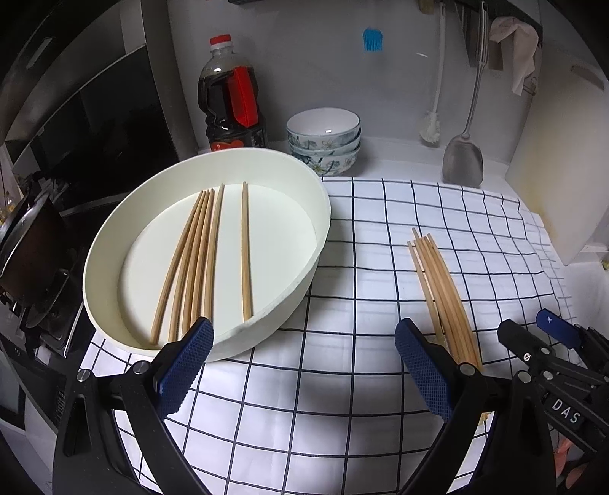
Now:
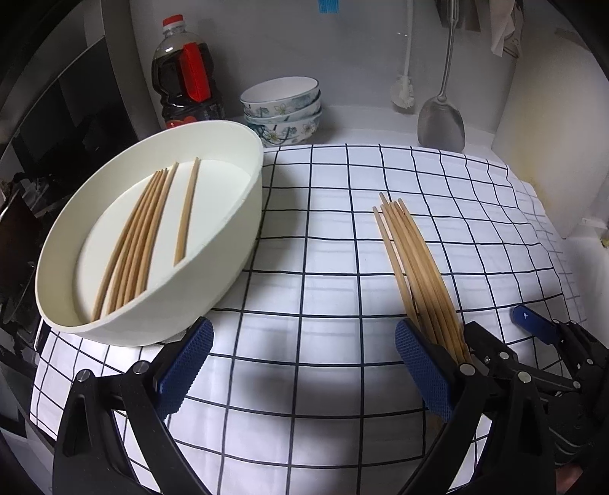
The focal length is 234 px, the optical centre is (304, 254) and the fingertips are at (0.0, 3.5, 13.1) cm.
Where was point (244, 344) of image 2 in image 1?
[308, 358]
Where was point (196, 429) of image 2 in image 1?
[264, 433]
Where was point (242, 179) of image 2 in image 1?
[295, 209]
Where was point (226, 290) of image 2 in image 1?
[291, 313]
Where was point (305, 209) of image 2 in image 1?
[351, 241]
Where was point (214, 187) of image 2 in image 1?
[268, 214]
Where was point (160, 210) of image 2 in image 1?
[215, 231]
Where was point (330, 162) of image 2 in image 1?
[370, 196]
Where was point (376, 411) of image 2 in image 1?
[414, 408]
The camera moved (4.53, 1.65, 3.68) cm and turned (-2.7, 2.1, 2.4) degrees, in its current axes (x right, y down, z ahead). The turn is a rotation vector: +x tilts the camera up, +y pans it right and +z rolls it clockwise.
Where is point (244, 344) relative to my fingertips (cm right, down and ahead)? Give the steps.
Match in image 1: (308, 358)
Lens distortion: too large to triangulate
Depth by eye ≈ 16.5 cm
Right of the camera ≈ -4.6 cm
Down from the camera ≈ 6.8 cm
From the fingertips = (right, down, depth) - fingertips = (-4.6, 6.8, 16.5) - (0.0, 3.5, 13.1) = (-4.6, 3.3, 3.4) cm
If I closed now, would that point be between the fingertips? no
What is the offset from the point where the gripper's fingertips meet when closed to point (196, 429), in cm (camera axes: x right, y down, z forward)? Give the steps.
Match in image 1: (264, 433)
Lens distortion: too large to triangulate
Depth by eye ≈ 12.1 cm
Right of the camera ≈ -7.9 cm
Down from the camera ≈ 12.8 cm
From the fingertips = (right, down, depth) - fingertips = (-7.9, 12.8, 12.1) - (0.0, 3.5, 13.1) = (-7.9, 9.3, -1.0) cm
If I closed now, would that point be between the fingertips? no
